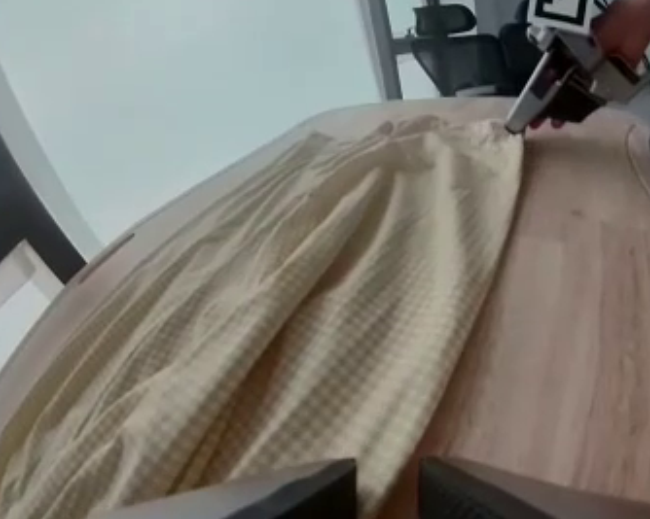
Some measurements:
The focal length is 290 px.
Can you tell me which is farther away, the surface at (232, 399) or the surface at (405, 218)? the surface at (405, 218)
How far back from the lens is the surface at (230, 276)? about 24.8 centimetres
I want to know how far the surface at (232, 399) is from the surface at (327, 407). about 5.5 centimetres
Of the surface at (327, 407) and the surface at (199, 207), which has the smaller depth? the surface at (327, 407)
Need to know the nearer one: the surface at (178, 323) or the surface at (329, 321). the surface at (329, 321)
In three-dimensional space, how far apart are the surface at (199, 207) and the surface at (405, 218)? about 33.7 centimetres
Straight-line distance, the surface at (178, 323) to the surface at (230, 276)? about 5.7 centimetres
